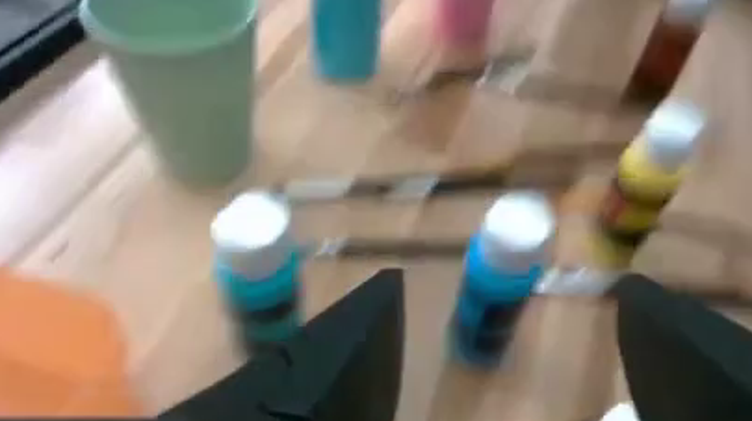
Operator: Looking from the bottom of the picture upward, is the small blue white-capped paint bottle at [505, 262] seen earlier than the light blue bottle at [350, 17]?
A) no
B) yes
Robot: B
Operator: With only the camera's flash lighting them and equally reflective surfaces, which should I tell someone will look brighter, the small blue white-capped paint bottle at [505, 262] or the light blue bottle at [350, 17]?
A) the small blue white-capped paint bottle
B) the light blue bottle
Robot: A
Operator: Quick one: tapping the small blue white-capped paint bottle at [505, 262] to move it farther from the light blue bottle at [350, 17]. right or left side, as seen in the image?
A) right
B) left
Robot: B
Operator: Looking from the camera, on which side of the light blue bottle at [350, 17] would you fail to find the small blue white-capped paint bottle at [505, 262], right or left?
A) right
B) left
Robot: B
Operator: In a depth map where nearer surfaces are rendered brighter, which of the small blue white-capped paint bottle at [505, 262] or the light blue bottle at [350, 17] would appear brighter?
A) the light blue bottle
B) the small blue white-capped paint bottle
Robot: B
